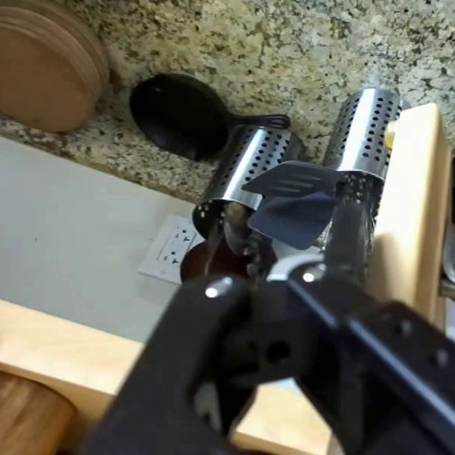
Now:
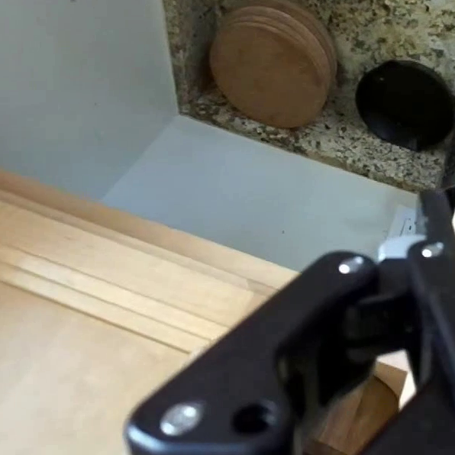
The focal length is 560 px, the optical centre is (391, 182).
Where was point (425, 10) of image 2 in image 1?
[195, 29]
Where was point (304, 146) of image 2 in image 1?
[73, 152]
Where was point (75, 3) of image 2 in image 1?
out of view
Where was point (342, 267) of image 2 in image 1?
on the gripper
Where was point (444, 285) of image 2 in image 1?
on the gripper
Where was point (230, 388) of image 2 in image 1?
on the gripper
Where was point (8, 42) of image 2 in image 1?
out of view
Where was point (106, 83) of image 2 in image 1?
out of view
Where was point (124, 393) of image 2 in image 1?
out of view
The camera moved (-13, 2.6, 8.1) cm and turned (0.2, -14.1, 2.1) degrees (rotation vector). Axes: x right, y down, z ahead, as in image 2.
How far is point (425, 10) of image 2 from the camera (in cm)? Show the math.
Same point in image 1: (195, 29)
Lens distortion: small
Corrected for the turn = (195, 29) rotated by (-0.2, 14.1, -2.1) degrees = (335, 44)
Shift in x = 335 − 425 = -90 px
Pixels from centre = 335 − 391 = -56 px
Depth = (focal length × move right − pixels from centre × move ahead) ÷ shift = (560 × (-13) − (-56) × 8.1) ÷ (-90) = (-7280 − (-453.6)) ÷ (-90) = -6826.4 ÷ (-90) = 75.8 cm
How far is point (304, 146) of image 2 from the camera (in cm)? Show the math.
Same point in image 1: (73, 152)
Lens distortion: small
Corrected for the turn = (73, 152) rotated by (-0.2, 14.1, -2.1) degrees = (235, 165)
Shift in x = 235 − 304 = -69 px
Pixels from centre = 235 − 391 = -156 px
Depth = (focal length × move right − pixels from centre × move ahead) ÷ shift = (560 × (-13) − (-156) × 8.1) ÷ (-69) = (-7280 − (-1263.6)) ÷ (-69) = -6016.4 ÷ (-69) = 87.2 cm
